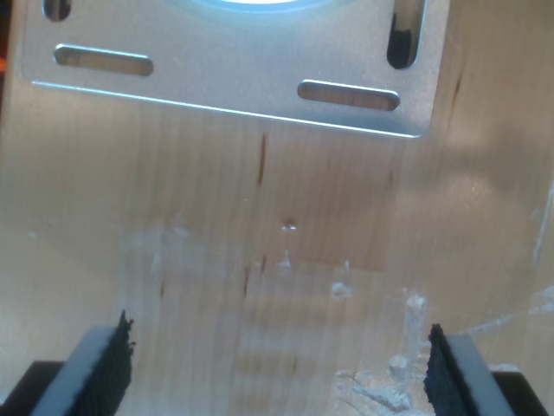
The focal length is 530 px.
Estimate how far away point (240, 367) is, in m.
0.179
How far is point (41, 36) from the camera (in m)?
0.164
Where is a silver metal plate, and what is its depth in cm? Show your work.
Location: (220, 58)
Opposite edges: (23, 68), (439, 68)
Size in the image = 439 - 23 = 416 px
Real size ≈ 12.8 cm
Depth = focal length × real size / size in the image = 530 × 12.8 / 416 = 16.3 cm
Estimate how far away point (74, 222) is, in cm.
17.5
